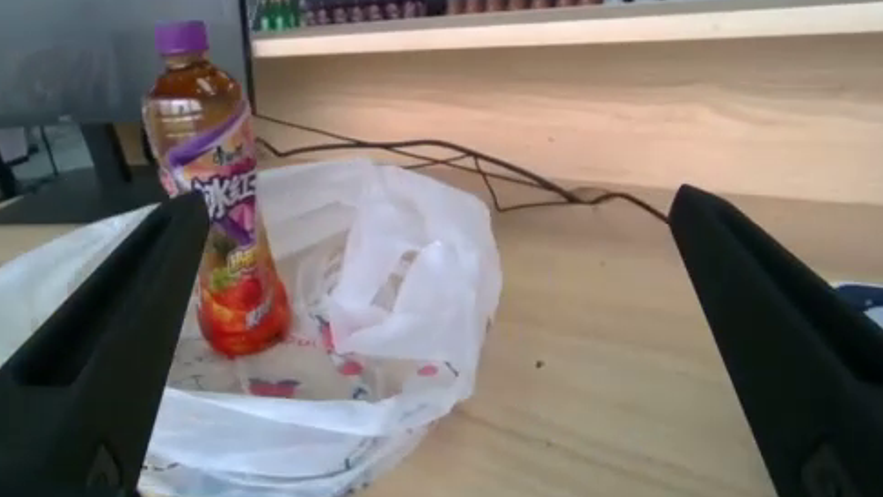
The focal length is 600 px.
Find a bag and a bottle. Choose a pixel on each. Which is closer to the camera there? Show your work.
Bag: pixel (290, 421), depth ≈ 29.5 cm
Bottle: pixel (202, 139), depth ≈ 36.9 cm
Compare the depths: 29.5 < 36.9
Answer: bag
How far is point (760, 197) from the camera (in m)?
0.56
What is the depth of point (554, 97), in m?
0.64
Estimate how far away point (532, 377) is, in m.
0.37
